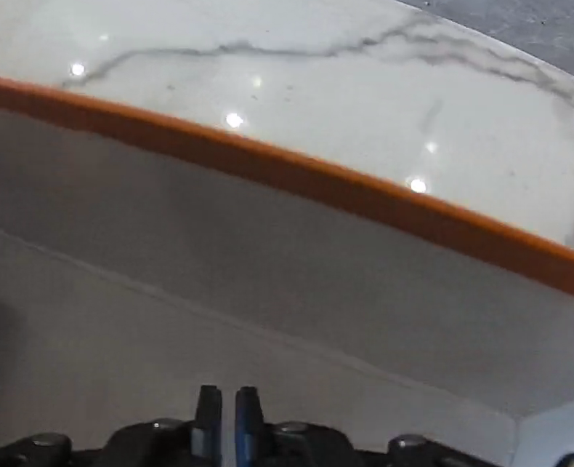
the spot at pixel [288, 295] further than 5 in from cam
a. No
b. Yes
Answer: b
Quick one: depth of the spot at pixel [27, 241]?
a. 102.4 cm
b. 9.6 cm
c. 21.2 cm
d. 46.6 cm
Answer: c
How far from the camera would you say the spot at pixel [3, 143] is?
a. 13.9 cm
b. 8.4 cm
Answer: a
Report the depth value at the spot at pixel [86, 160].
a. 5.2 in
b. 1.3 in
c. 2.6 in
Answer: a
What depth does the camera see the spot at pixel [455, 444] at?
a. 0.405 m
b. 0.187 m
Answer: b
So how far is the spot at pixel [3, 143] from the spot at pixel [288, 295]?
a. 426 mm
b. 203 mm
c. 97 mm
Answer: c
